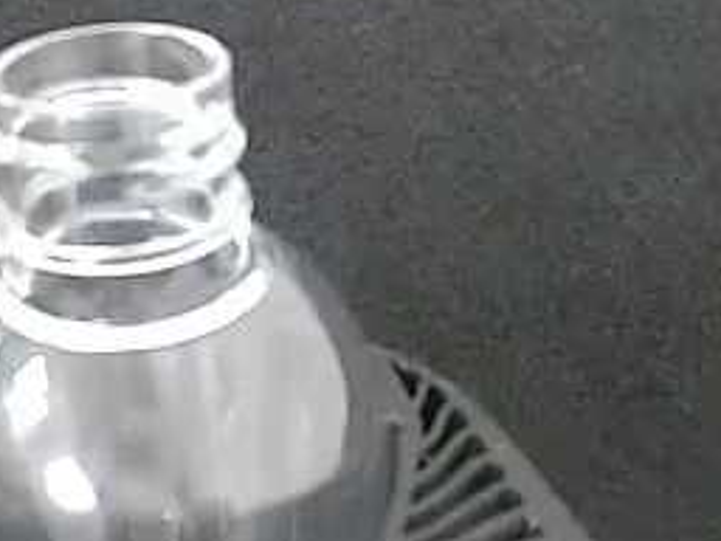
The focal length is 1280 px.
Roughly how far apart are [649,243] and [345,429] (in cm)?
13.0

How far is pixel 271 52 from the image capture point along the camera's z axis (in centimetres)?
25.1

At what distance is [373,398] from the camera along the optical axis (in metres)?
0.121

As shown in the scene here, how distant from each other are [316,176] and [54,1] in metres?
0.068

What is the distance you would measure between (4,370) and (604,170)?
0.504ft

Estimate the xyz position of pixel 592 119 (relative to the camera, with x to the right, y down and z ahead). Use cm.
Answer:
(4.2, -2.8, 24.6)

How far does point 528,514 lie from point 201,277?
0.033 metres

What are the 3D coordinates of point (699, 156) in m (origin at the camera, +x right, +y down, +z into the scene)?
(0.060, -0.021, 0.244)

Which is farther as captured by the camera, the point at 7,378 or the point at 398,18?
the point at 398,18

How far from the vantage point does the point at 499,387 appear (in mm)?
224

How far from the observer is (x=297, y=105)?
246mm

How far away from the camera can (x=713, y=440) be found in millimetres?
222

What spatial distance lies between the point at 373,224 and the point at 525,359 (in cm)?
3.6

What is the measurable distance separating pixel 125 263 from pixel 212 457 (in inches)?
0.73

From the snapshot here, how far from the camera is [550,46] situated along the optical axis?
253mm

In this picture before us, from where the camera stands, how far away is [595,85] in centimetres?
24.9

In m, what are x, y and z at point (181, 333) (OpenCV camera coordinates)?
(-0.016, 0.006, 0.111)

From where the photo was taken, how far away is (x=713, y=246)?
237mm

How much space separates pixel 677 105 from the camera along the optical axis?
0.248 m

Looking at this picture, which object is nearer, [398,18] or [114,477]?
[114,477]
